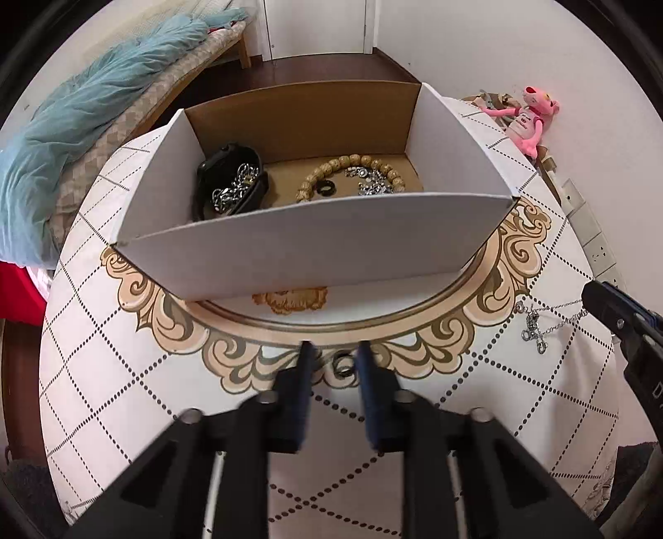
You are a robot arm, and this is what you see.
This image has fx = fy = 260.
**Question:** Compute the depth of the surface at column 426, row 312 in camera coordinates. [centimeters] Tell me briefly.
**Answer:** I'd say 14.1 centimeters.

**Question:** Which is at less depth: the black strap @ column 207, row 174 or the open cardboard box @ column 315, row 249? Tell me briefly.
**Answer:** That's the open cardboard box.

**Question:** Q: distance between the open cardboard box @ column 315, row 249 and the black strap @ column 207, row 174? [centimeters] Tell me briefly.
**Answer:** ~11.4 centimeters

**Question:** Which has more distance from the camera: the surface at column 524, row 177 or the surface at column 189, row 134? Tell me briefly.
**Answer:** The farther one is the surface at column 524, row 177.

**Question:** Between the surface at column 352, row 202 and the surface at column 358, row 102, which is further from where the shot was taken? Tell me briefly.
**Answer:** the surface at column 358, row 102

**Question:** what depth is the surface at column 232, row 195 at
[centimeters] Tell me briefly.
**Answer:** Roughly 16.7 centimeters from the viewpoint.

